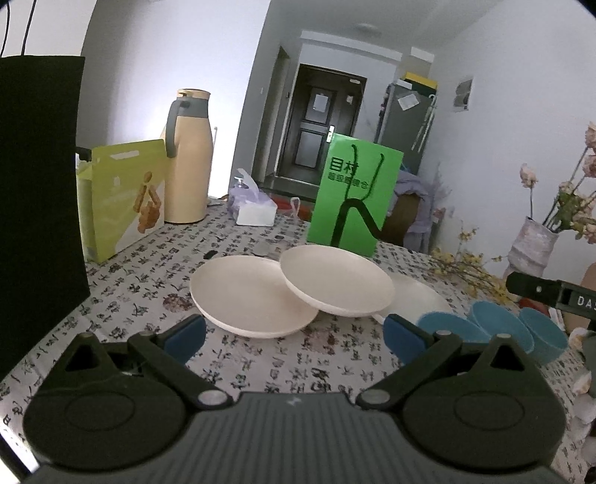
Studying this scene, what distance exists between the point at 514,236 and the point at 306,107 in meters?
4.354

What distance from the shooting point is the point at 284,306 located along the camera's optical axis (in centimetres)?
44.9

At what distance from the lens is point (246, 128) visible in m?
2.958

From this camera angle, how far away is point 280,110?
4256mm

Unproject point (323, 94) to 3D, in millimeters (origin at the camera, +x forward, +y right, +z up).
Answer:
(4461, 509, 2766)

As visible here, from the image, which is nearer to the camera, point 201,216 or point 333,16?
point 201,216

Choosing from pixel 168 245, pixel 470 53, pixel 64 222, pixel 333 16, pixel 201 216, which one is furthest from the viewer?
pixel 333 16

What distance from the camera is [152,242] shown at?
1.735 ft

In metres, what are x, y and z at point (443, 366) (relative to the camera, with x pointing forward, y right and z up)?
(0.073, 0.046, -0.037)

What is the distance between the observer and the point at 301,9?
112.70 inches

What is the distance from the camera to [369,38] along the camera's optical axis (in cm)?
339.0

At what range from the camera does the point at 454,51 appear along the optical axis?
2120 millimetres

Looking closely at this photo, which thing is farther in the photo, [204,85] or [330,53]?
[330,53]

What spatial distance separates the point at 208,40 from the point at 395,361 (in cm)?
330.8

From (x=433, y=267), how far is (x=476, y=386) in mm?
774

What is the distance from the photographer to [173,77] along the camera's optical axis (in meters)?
2.535

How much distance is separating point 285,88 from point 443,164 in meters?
3.028

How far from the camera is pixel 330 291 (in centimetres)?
47.7

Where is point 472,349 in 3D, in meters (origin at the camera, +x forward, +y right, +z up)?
(0.079, 0.062, -0.036)

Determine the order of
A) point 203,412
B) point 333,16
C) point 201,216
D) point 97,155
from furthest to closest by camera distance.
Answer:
1. point 333,16
2. point 201,216
3. point 97,155
4. point 203,412

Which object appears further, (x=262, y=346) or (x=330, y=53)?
(x=330, y=53)

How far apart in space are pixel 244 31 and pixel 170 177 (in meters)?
2.710

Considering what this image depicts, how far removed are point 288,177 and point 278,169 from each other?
0.235 metres
